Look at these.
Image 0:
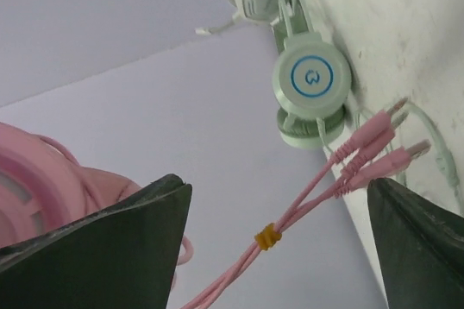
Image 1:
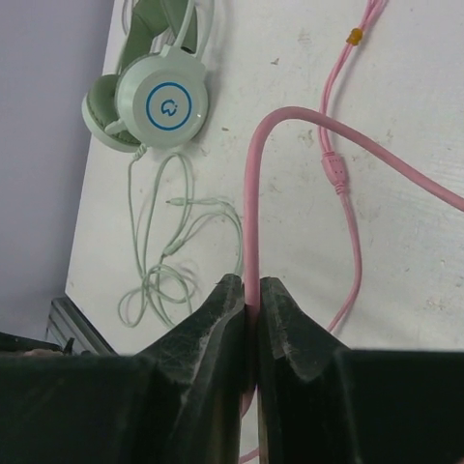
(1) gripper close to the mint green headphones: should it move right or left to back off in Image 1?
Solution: Right
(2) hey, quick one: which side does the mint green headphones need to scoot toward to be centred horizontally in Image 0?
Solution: Left
